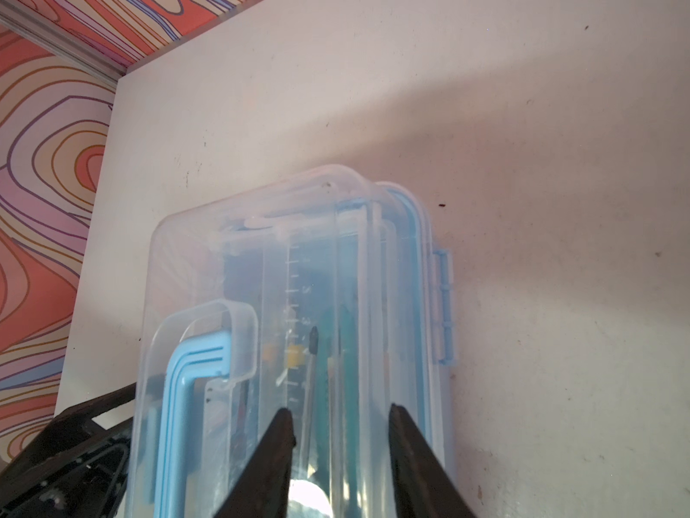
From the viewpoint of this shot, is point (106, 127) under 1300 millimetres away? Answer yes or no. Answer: yes
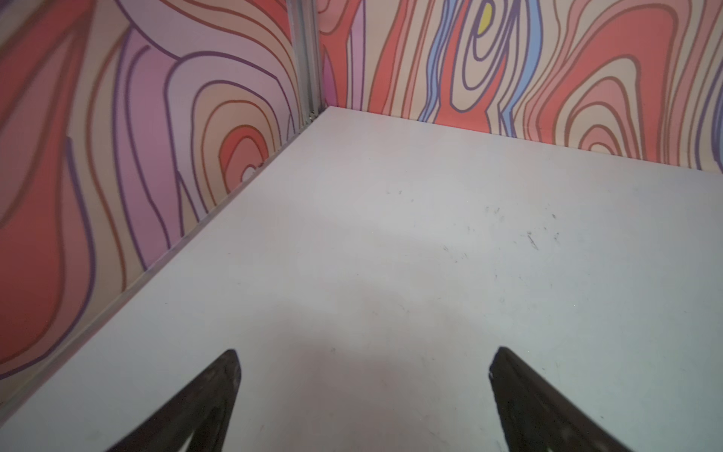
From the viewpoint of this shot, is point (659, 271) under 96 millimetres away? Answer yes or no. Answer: no
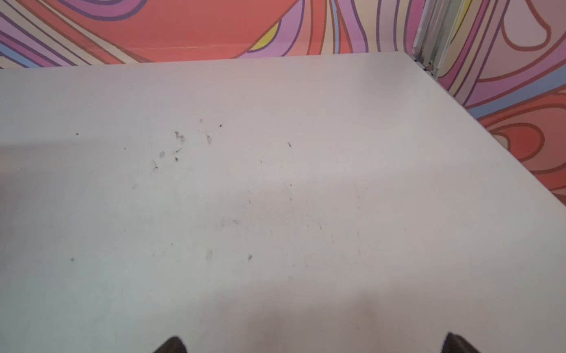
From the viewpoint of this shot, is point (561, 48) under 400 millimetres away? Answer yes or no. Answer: yes
